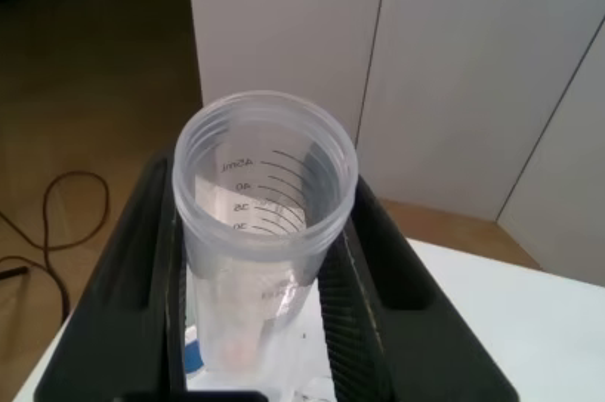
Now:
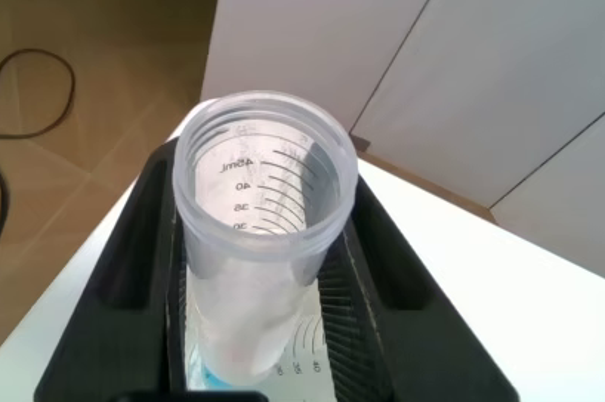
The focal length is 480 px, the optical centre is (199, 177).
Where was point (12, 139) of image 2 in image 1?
[65, 248]
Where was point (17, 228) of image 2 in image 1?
hidden
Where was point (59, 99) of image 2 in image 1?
[99, 207]
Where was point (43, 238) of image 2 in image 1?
hidden
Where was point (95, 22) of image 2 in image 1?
[118, 138]
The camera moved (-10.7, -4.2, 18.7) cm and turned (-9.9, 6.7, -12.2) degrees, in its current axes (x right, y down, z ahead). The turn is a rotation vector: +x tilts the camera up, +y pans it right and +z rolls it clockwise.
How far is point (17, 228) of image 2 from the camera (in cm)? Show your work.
Match in image 1: hidden, so can't triangulate
Estimated depth ≈ 108.9 cm
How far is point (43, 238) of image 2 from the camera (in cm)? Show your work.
Match in image 1: hidden, so can't triangulate
Estimated depth ≈ 108.4 cm
